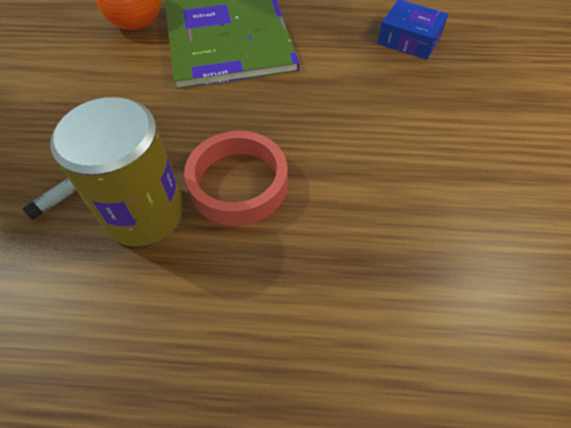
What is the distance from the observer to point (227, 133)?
42.2 centimetres

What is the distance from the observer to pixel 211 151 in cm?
41.9

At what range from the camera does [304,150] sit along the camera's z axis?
44.2 centimetres

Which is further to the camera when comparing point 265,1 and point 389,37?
point 265,1

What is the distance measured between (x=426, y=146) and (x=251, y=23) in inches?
10.63

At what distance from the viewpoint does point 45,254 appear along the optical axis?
0.377 meters

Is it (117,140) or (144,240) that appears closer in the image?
(117,140)

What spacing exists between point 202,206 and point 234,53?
0.221 meters

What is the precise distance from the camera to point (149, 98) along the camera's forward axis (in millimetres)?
484

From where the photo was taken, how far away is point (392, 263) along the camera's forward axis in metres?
0.372

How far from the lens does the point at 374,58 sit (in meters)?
0.520

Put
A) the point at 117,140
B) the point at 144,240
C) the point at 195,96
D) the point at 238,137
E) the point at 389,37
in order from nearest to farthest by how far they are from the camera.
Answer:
the point at 117,140
the point at 144,240
the point at 238,137
the point at 195,96
the point at 389,37

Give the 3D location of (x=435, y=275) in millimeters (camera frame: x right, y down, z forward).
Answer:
(127, 52, 365)

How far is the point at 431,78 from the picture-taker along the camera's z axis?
50.0 cm

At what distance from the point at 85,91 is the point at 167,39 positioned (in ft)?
0.405

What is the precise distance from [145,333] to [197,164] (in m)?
0.158

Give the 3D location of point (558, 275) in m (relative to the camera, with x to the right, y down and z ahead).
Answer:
(0.231, 0.052, 0.365)
